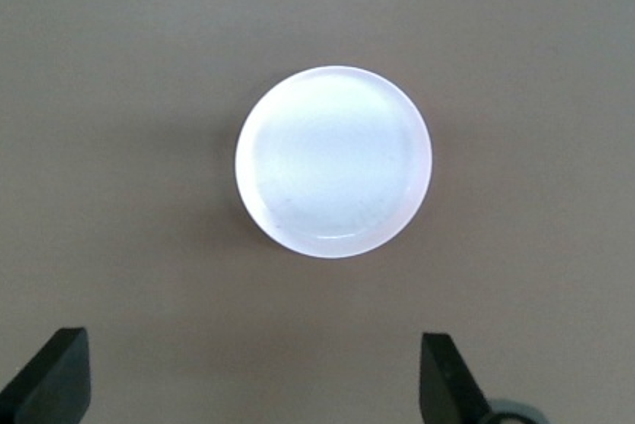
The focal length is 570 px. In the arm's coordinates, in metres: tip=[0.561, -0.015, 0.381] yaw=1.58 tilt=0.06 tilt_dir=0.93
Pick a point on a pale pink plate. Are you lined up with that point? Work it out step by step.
Pale pink plate: at (333, 161)
Spot straight below the gripper: (262, 142)
Offset right in the picture ≈ 0.068 m
Offset up in the picture ≈ -0.021 m
Picture right, in the arm's axes = (cos(yaw), sin(yaw)) = (cos(1.58), sin(1.58)) = (-0.009, 1.000)
Picture up, in the arm's axes = (-sin(yaw), cos(yaw)) = (-1.000, -0.009)
Move = offset right · picture right + offset up · picture up = 0.068 · (-0.009, 1.000) + (-0.021) · (-1.000, -0.009) = (0.020, 0.068) m
New position = tip + move = (0.561, -0.015) + (0.020, 0.068) = (0.581, 0.053) m
Length of the move = √(0.020² + 0.068²) = 0.071 m
Lined up (within 0.02 m)? 0.071 ≥ 0.02, so no
